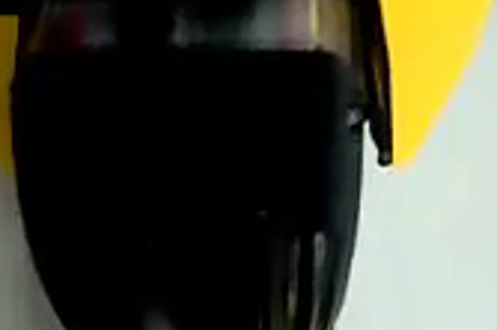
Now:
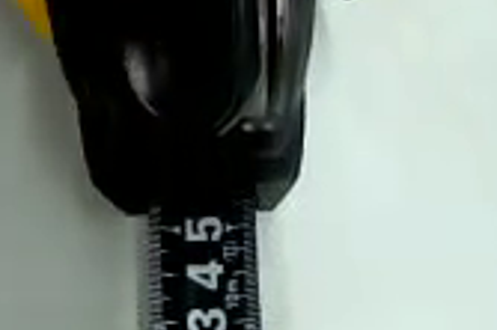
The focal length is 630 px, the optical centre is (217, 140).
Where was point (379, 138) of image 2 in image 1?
[411, 319]
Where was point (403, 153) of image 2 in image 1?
out of view
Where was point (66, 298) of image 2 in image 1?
out of view
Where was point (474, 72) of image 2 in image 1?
out of view
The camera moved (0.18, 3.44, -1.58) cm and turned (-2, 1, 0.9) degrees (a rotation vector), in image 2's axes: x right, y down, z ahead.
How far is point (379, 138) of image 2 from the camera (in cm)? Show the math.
Match in image 1: (411, 319)
Lens distortion: too large to triangulate
Estimated depth ≈ 14.7 cm
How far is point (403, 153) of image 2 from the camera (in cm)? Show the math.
Match in image 1: out of view, so can't triangulate
Estimated depth ≈ 14.6 cm
